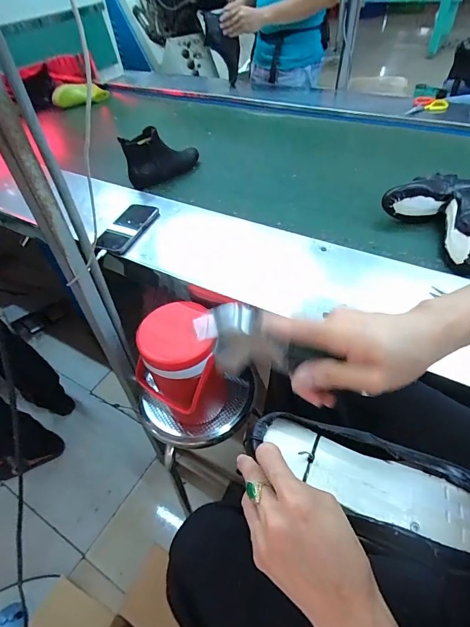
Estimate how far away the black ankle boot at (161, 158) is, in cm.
98.3
